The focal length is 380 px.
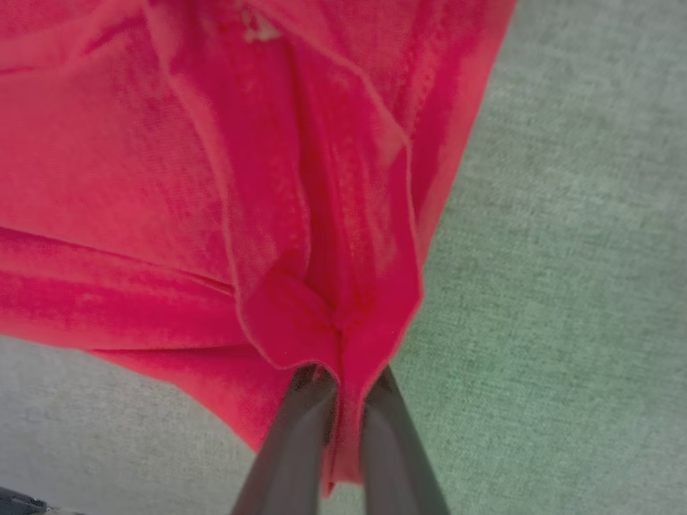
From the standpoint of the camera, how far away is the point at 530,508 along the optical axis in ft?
0.369

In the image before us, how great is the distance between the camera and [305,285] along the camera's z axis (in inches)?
3.61

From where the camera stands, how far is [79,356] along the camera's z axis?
0.112m

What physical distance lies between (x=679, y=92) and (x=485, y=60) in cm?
4.1

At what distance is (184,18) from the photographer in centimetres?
8.1

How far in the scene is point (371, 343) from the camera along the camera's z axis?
0.280 ft

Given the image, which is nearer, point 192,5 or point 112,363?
point 192,5

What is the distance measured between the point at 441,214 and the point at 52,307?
0.356 feet

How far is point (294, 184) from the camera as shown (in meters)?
0.087

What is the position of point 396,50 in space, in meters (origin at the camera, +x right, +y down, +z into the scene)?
(0.011, -0.042, 0.078)

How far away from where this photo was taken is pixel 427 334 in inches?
3.85

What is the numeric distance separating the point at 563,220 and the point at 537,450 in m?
0.065

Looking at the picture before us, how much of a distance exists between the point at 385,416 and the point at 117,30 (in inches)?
3.92

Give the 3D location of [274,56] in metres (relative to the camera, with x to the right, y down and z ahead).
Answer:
(-0.014, -0.043, 0.081)

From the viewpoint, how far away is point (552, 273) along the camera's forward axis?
0.296 feet

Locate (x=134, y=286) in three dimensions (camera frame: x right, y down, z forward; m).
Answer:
(-0.056, 0.008, 0.103)

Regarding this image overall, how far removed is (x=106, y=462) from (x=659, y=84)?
0.188 metres

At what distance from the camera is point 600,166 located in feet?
0.272

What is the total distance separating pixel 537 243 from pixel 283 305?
6.0 cm

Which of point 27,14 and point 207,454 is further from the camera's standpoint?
point 207,454
